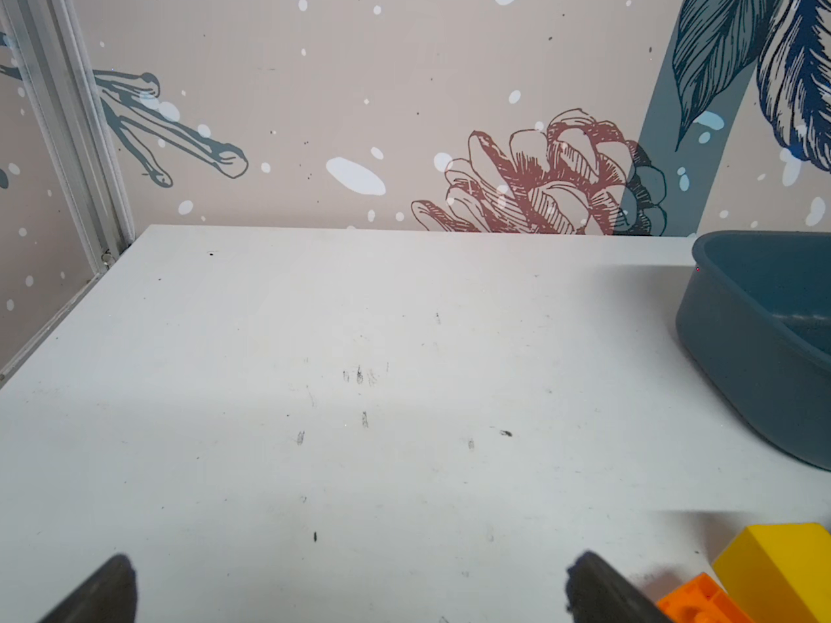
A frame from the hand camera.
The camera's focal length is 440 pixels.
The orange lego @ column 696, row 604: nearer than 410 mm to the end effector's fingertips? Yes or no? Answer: yes
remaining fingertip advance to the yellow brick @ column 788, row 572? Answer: 49 mm
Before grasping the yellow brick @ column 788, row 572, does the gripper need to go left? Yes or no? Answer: no
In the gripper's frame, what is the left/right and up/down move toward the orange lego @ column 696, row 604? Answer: 143 mm right, 91 mm down
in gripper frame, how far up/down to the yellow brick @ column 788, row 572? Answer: 71 mm down
